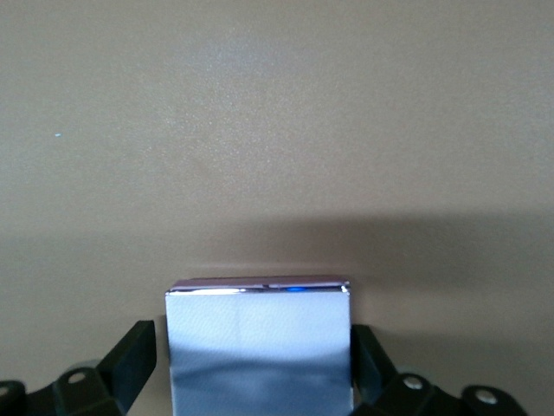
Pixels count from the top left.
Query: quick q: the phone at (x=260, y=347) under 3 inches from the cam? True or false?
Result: false
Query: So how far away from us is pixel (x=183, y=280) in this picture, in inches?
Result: 5.9 inches
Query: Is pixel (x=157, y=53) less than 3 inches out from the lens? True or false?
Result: false
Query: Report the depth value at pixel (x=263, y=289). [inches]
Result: 5.2 inches
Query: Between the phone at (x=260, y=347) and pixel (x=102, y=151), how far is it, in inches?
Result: 4.4 inches
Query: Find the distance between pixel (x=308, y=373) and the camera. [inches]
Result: 5.1 inches
